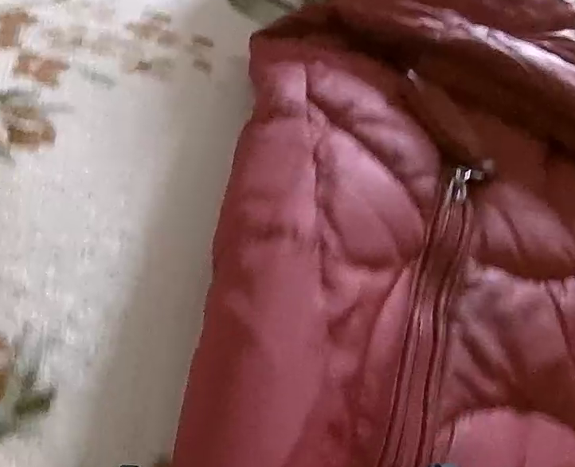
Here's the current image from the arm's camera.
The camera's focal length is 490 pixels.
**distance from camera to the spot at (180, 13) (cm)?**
27.0cm, roughly.

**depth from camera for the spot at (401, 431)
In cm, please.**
It's 12.8cm away.

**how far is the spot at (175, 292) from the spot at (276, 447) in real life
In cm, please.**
approx 7.8cm

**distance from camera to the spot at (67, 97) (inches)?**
Somewhere near 8.0in.

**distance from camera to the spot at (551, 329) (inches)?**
That's 6.7in.

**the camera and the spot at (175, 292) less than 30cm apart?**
yes

